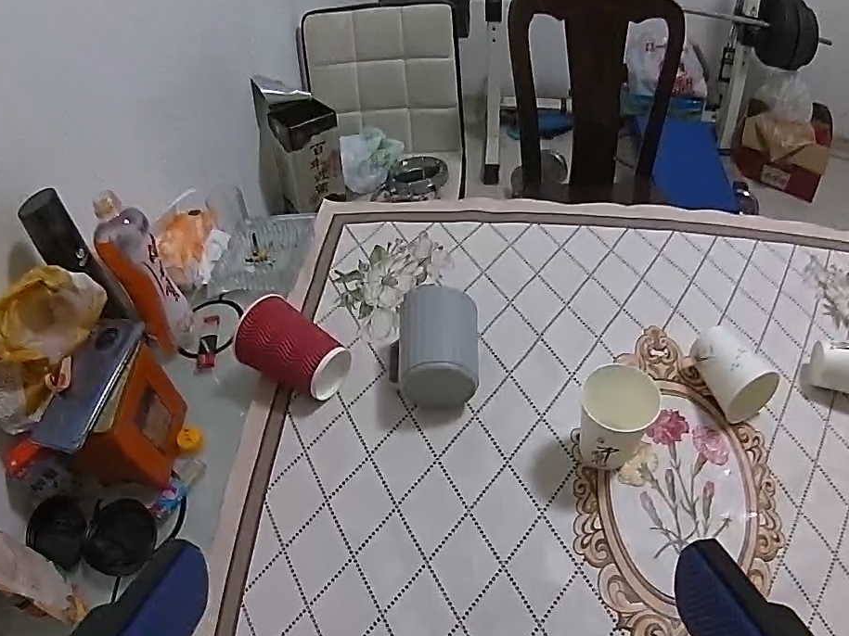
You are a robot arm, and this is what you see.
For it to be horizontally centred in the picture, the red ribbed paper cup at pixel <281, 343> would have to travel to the right.
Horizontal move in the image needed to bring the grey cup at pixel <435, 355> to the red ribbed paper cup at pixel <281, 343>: left.
